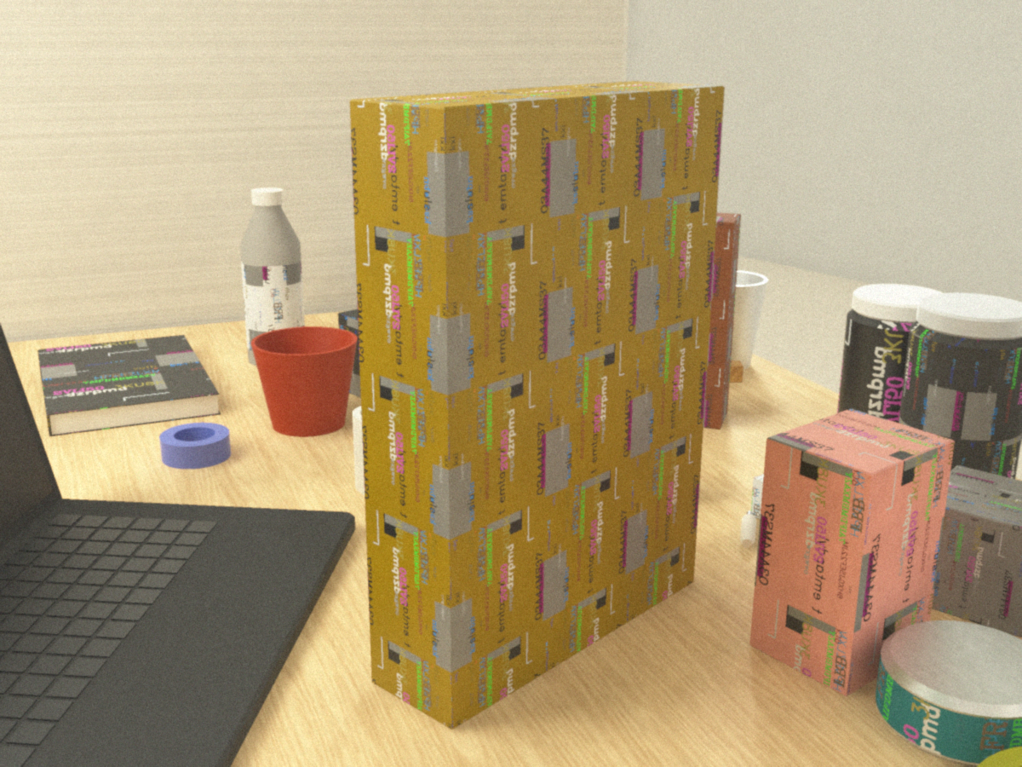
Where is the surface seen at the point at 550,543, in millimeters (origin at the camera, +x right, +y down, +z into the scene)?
(21, 83, 588)

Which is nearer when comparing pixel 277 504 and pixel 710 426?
pixel 277 504

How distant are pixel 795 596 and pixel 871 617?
0.040m

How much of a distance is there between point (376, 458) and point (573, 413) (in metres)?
0.103

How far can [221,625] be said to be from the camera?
24.94 inches

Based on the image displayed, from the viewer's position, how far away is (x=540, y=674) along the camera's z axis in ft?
1.993

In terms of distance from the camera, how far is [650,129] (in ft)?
1.883

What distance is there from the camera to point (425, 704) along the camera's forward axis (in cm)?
57.2

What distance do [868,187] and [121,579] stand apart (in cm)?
411.9

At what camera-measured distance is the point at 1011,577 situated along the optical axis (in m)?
0.643

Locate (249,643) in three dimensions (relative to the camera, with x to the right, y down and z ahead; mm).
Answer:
(-142, 141, 617)

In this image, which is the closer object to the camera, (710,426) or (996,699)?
(996,699)

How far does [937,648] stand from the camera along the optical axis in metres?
0.571

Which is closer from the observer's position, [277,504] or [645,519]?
[645,519]

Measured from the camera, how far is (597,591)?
24.83 inches

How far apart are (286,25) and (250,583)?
76.1 centimetres

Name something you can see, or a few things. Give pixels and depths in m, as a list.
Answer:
- bottle (271,268): 1.100 m

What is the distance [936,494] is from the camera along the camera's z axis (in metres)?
0.599
